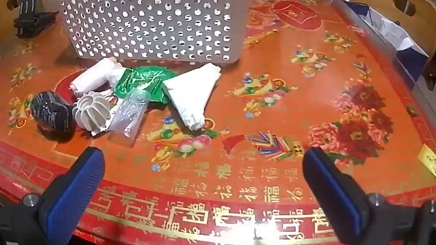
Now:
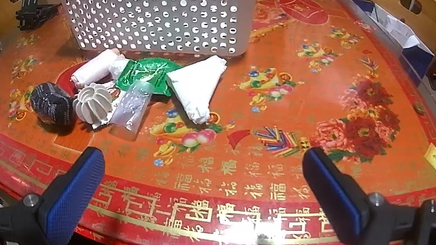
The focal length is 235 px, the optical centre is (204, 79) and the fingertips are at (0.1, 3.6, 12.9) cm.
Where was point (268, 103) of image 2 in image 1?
[262, 108]
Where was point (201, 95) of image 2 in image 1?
[196, 102]
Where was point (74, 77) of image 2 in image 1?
[73, 86]
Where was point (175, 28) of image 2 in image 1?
[170, 36]
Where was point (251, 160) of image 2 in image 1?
[245, 164]
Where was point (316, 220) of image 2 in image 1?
[310, 221]
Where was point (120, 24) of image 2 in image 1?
[117, 33]
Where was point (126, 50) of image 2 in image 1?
[123, 58]
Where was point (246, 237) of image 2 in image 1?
[241, 239]
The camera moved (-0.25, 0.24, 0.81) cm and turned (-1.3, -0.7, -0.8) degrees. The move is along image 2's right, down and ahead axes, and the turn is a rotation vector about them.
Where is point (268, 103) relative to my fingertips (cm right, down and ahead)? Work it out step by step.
In image 1: (262, 108)
Lens distortion: small
With the camera's turn undone = (262, 108) rotated by (1.3, 0.7, 0.8) degrees = (265, 104)
Disparity in x = 265 - 268 = -3 px, too small to triangulate
Depth by eye ≈ 26.9 cm
Right of the camera ≈ 7.5 cm
Down from the camera ≈ 2.7 cm
Offset = (right, down, depth) - fingertips = (7.5, 2.7, 26.9) - (0.1, 3.6, 12.9) = (7.4, -0.9, 14.0) cm
Is that point where the fingertips would close? no
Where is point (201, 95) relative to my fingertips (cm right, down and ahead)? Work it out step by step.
In image 1: (196, 102)
Lens distortion: small
With the camera's turn undone = (196, 102) rotated by (1.3, 0.7, 0.8) degrees = (199, 97)
Disparity in x = 199 - 201 = -2 px, too small to triangulate
Depth by eye ≈ 25.3 cm
Right of the camera = (x - centre x) × depth / focal length = (201 - 204) × 25.3 / 235 = -0.3 cm
Down from the camera = (y - centre y) × depth / focal length = (95 - 79) × 25.3 / 235 = 1.7 cm
Offset = (right, down, depth) - fingertips = (-0.3, 1.7, 25.3) - (0.1, 3.6, 12.9) = (-0.4, -1.9, 12.4) cm
Is that point where the fingertips would close? no
